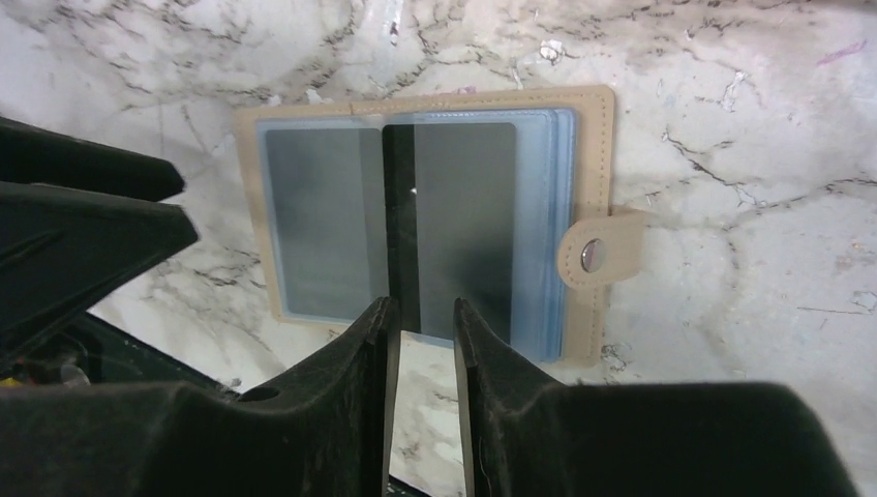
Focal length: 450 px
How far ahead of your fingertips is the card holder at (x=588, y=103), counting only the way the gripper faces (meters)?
0.055

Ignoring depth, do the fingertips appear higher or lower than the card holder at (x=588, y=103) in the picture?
lower

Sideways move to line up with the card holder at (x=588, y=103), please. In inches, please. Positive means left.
-2.2

